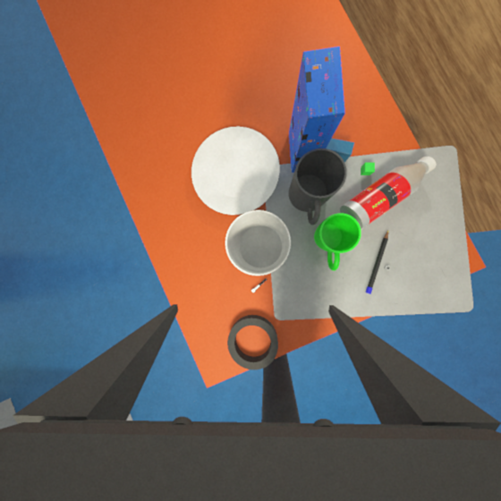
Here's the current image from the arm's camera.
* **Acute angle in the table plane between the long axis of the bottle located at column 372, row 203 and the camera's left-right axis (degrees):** 36
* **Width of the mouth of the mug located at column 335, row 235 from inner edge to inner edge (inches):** 2.6
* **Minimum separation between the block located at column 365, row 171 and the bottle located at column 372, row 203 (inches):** 0.7
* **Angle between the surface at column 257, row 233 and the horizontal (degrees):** 0
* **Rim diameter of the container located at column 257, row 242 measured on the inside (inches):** 3.7
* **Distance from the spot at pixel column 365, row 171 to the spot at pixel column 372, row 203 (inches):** 3.4
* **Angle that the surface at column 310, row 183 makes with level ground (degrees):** 0
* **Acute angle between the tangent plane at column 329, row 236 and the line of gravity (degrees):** 90
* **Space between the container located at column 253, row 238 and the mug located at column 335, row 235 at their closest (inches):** 2.4
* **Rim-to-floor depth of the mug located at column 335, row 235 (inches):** 2.6
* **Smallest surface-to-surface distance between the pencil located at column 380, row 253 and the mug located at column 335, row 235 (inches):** 2.9
